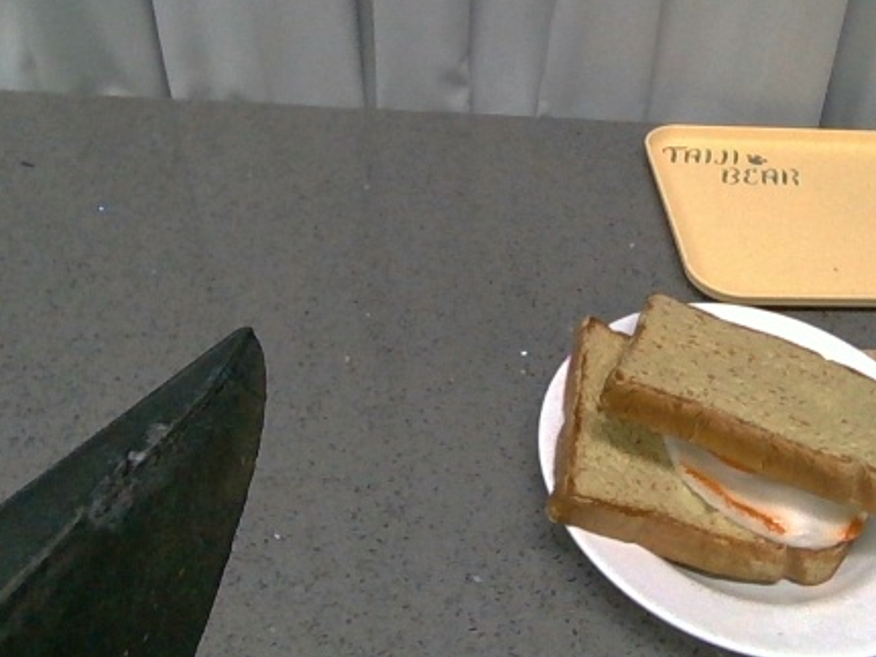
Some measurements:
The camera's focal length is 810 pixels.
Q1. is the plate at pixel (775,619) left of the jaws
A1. no

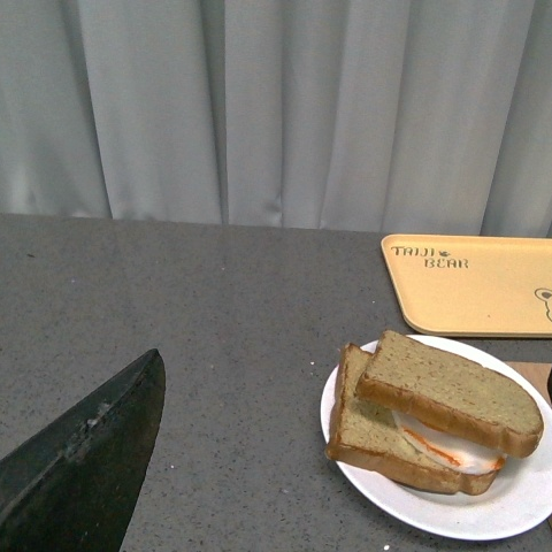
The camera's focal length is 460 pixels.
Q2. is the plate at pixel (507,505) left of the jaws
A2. no

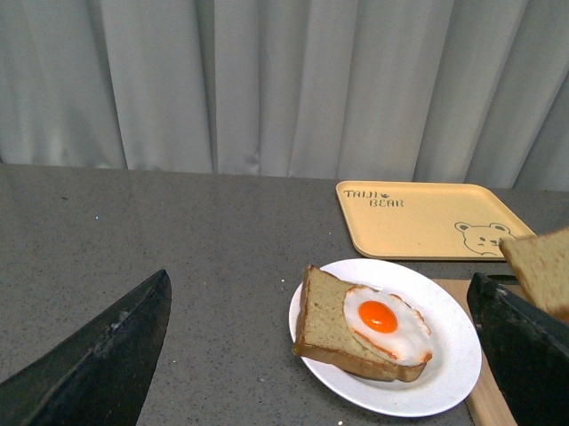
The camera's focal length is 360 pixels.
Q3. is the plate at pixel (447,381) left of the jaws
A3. no

